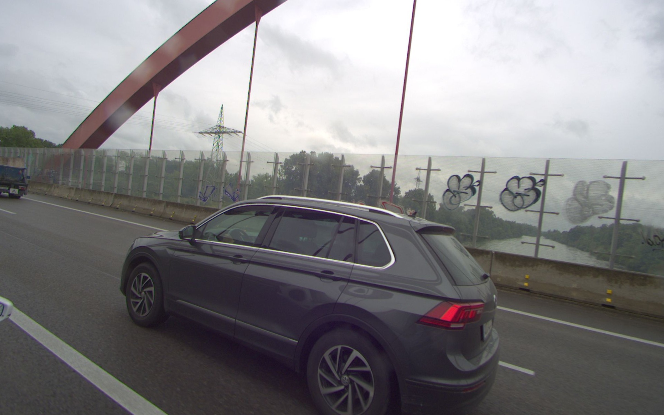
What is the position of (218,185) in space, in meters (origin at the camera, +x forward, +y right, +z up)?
(19.72, -6.64, 1.75)

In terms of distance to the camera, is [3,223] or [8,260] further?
[3,223]

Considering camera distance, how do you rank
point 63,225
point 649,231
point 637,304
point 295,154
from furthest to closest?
point 295,154 > point 63,225 > point 649,231 > point 637,304

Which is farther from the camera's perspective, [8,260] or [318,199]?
[318,199]

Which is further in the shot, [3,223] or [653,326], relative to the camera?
[3,223]

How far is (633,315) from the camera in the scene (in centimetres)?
900

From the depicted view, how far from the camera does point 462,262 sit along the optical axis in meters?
2.22

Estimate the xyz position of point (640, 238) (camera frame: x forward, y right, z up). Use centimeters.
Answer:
(995, 895, -62)

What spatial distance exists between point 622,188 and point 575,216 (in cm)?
140

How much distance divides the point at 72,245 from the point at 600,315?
1290 centimetres

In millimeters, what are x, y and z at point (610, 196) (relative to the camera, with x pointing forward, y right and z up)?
(10351, 8407, 600)

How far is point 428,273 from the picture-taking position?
7.80ft

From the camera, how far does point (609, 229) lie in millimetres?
10327

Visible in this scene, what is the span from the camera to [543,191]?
1128 cm

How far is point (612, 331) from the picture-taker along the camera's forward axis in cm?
690

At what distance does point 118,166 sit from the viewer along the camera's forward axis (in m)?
25.9

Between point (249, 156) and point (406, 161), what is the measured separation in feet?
29.4

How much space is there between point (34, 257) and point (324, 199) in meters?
68.2

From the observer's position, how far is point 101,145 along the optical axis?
1228 inches

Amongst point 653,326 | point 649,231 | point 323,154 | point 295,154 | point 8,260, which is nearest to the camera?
point 8,260

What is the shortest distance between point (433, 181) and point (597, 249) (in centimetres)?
548

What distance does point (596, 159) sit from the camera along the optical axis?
10.5 metres

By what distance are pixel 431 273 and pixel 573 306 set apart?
9120 millimetres
